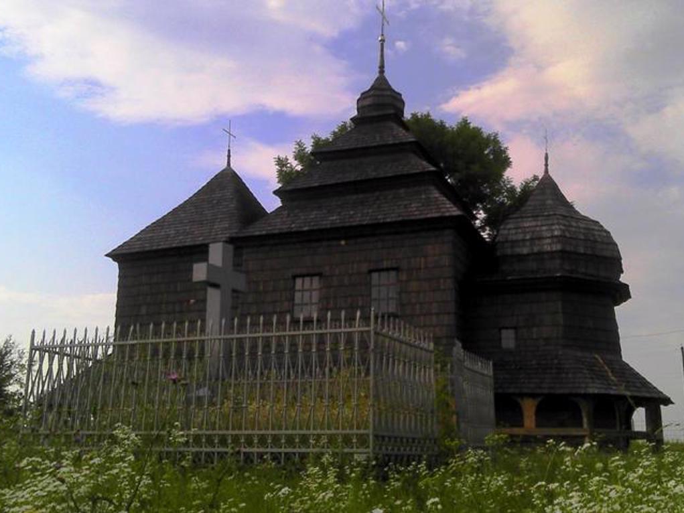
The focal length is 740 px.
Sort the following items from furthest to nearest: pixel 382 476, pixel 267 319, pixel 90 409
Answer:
1. pixel 267 319
2. pixel 90 409
3. pixel 382 476

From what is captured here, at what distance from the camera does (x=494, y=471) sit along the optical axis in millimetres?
8556

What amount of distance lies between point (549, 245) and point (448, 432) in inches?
382

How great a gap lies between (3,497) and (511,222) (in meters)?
17.3

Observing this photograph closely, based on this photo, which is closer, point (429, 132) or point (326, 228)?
point (326, 228)

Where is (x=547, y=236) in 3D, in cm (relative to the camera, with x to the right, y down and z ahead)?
(541, -54, 1949)

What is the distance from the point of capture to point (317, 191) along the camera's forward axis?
20.6 metres

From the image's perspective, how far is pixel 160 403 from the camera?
34.1 ft

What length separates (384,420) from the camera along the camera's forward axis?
9.18m

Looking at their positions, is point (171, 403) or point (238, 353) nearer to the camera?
point (171, 403)

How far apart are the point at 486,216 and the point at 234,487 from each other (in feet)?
72.9

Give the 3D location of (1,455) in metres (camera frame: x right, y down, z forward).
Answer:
(-3.07, 1.79, 6.72)

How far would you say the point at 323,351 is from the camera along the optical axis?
55.3 ft

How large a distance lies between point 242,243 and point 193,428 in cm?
1196

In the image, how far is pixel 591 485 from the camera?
215 inches

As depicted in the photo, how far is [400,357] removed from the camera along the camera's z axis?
9.91m

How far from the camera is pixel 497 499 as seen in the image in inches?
273

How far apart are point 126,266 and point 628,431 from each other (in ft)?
47.5

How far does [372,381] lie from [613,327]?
12739mm

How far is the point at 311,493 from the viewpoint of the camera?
6421mm

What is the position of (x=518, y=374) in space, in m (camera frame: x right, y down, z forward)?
(4.26, 2.85, 17.85)

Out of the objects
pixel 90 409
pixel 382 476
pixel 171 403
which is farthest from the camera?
pixel 90 409

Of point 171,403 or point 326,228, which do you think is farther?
point 326,228
